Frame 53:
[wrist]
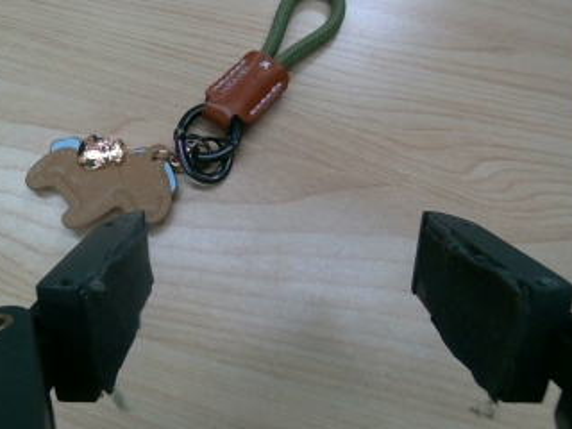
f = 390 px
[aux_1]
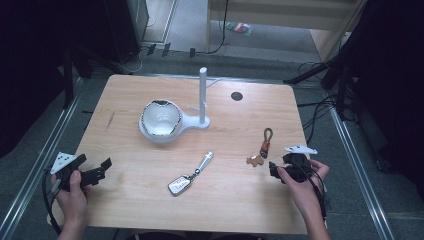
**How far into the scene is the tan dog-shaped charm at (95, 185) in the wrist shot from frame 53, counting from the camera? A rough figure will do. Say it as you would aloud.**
Six inches.

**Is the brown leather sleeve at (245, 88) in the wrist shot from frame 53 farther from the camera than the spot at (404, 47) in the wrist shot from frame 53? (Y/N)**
N.

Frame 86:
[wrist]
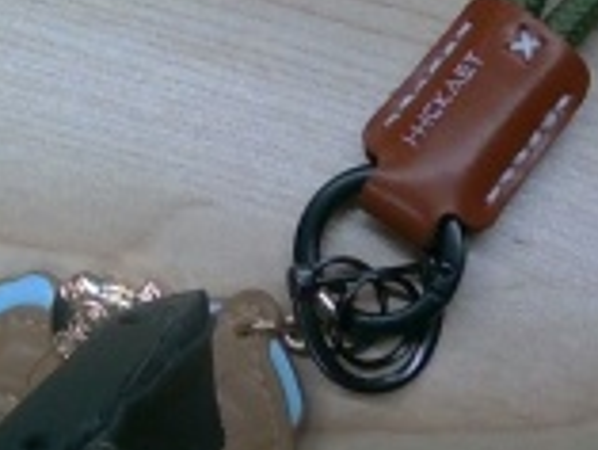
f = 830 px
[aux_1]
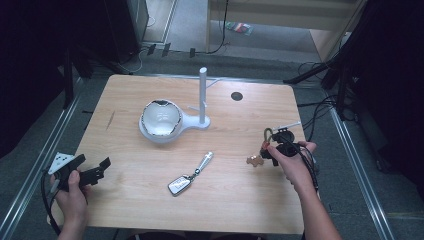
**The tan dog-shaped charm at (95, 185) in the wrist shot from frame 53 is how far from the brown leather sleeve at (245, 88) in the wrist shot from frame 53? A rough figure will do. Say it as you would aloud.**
Three inches.

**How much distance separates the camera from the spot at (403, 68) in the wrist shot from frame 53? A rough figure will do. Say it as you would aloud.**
Eight inches.

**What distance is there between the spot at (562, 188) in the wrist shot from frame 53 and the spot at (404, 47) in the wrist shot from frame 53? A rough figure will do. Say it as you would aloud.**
Four inches.

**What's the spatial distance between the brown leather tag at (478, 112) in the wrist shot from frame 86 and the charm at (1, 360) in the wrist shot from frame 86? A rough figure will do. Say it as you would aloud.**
Three inches.

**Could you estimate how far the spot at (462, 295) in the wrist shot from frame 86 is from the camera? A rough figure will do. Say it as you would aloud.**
Five inches.

